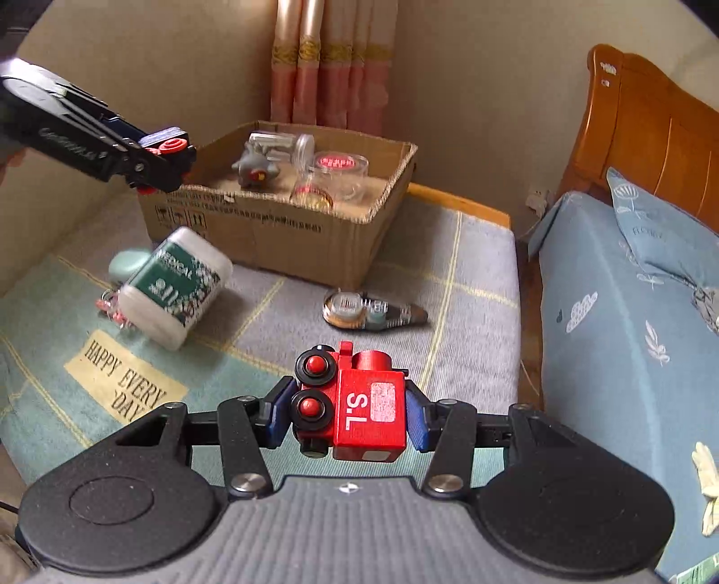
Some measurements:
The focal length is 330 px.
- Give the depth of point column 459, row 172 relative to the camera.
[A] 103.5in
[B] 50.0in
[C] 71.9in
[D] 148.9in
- [B]
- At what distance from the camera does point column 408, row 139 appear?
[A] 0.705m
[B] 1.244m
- [B]
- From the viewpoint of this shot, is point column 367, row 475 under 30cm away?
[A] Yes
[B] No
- [A]
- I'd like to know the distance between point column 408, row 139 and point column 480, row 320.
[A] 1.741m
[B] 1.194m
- [B]
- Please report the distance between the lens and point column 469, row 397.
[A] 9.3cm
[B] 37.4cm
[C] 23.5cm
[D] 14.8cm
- [C]
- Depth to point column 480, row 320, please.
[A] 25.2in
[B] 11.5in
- [B]
